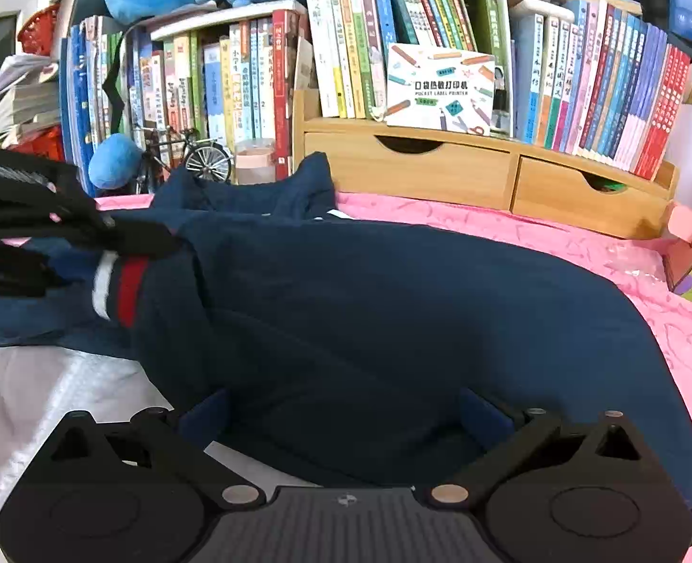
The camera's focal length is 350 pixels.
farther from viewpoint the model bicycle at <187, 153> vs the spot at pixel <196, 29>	the model bicycle at <187, 153>
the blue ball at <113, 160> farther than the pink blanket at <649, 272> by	0.104 m
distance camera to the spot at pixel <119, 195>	0.403 m
